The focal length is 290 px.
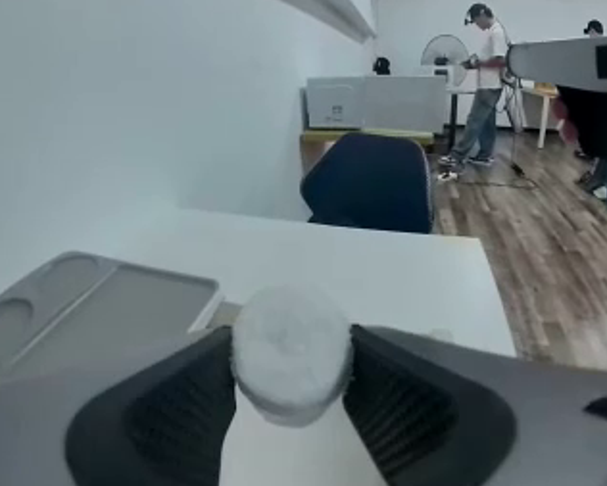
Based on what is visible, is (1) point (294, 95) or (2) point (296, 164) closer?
(1) point (294, 95)

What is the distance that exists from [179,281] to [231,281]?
12.9 centimetres

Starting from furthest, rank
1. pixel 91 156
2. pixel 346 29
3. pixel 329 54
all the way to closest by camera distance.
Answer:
pixel 346 29 > pixel 329 54 > pixel 91 156

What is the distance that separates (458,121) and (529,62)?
440.7 cm

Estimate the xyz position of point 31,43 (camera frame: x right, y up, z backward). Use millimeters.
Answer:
(-368, 254, -234)

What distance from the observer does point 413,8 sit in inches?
126.62

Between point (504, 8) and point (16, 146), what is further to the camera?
point (504, 8)

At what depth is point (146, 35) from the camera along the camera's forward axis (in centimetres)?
41.3

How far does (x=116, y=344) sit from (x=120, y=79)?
0.439 metres

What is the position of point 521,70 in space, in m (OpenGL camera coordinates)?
(0.152, 0.110, -0.151)

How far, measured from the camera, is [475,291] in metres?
0.365

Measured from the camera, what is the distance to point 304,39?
3.969 ft

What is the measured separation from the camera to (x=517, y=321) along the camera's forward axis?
116.6 cm

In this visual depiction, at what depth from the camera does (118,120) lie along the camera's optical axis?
0.413 metres

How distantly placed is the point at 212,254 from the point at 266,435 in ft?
0.985

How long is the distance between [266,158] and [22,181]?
799mm

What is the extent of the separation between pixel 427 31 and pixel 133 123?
14.964ft

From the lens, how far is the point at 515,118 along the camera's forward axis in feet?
8.217

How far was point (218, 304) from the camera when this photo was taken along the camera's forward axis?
10.48 inches

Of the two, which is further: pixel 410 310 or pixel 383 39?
pixel 383 39

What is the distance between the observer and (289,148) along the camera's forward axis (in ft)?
3.976

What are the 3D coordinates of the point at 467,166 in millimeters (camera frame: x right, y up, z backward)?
(1732, 751, -2766)

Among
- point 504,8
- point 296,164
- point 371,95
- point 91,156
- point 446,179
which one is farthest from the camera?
point 504,8
